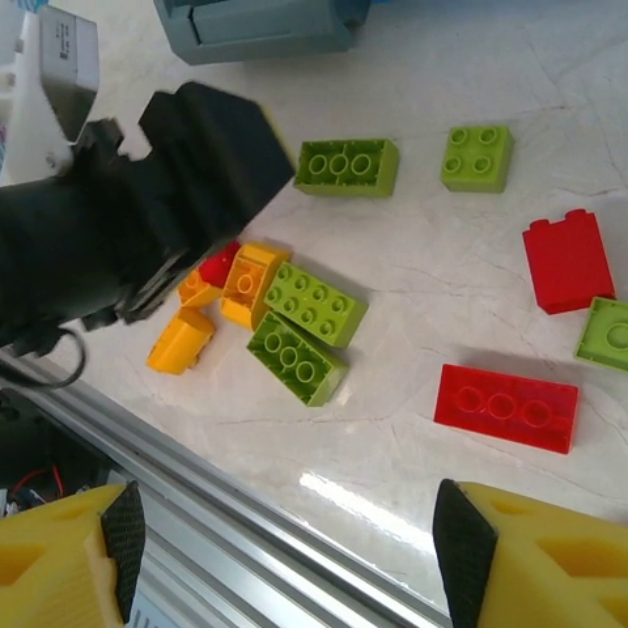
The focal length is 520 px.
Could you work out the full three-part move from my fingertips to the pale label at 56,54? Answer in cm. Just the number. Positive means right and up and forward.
-9.3, +7.6, +16.4
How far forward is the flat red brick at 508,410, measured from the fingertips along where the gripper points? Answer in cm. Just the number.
13.9
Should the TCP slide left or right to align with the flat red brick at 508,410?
right
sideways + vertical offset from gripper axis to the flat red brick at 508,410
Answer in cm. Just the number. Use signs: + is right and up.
+11.1, -8.1
